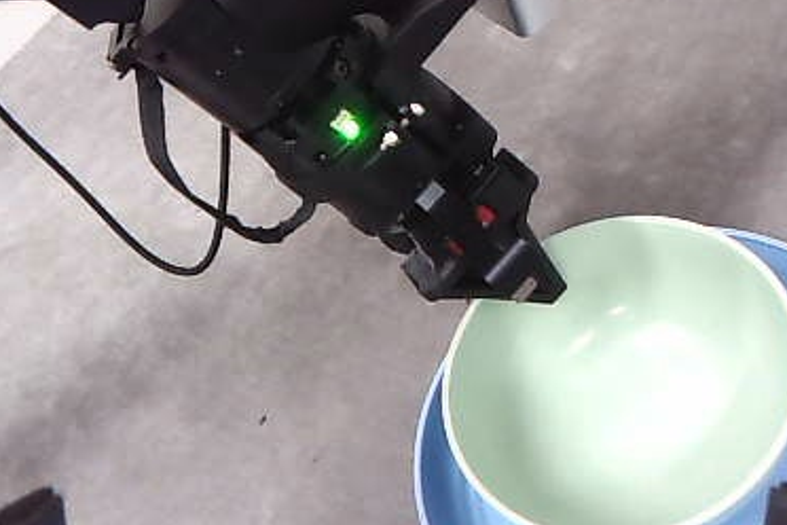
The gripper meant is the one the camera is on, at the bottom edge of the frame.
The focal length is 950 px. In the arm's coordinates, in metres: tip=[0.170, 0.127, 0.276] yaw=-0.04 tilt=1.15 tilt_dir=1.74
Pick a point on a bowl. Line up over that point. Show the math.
Bowl: at (629, 386)
Going straight down, the gripper lands: below the picture
Offset right in the picture ≈ -0.008 m
Offset up in the picture ≈ 0.180 m
Picture right, in the arm's axes = (cos(yaw), sin(yaw)) = (cos(-0.04), sin(-0.04)) = (0.999, -0.040)
Picture up, in the arm's axes = (-sin(yaw), cos(yaw)) = (0.040, 0.999)
Move = offset right * picture right + offset up * picture up = -0.008 * (0.999, -0.040) + 0.180 * (0.040, 0.999) = (-0.001, 0.180) m
Target = tip + move = (0.170, 0.127) + (-0.001, 0.180) = (0.169, 0.307) m
Length of the move = sqrt((-0.001)^2 + 0.180^2) = 0.180 m
Lined up before moving (within 0.02 m)? 0.180 >= 0.02, so no
